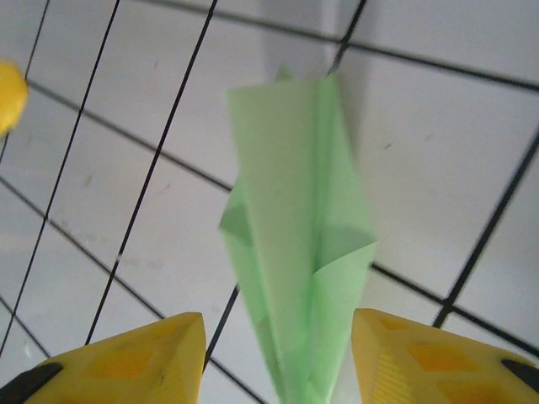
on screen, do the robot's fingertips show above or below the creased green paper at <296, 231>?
below

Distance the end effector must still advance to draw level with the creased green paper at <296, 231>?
6.7 cm

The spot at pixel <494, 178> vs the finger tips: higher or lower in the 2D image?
higher

